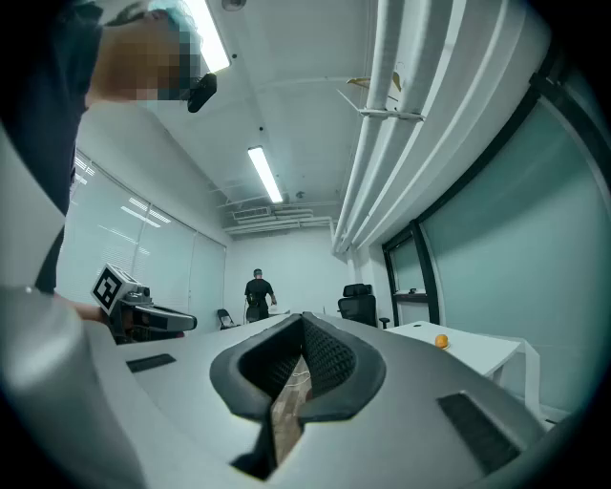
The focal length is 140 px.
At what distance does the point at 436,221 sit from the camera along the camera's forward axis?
1184mm

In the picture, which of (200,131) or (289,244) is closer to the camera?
(200,131)

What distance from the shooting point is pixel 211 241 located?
3088 mm

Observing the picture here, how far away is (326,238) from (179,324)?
3665 millimetres

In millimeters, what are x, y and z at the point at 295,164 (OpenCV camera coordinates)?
(-154, -1517, 2609)

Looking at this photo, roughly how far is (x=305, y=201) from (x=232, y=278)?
280.1cm

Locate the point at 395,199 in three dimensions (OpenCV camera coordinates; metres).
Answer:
(1.044, -0.487, 1.425)

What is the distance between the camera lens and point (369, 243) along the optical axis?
2352mm

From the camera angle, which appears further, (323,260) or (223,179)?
(323,260)

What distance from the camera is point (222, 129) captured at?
1.775 metres

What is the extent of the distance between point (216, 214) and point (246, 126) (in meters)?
2.297

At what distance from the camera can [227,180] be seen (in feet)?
9.340

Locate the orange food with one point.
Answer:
[439, 341]

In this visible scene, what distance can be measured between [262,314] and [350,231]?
222.7cm

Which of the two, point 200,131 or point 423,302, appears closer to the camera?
point 423,302

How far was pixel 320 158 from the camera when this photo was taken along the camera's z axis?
247.1 centimetres

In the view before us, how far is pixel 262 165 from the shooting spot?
1905 mm

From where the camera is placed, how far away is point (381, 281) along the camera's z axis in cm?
222.6
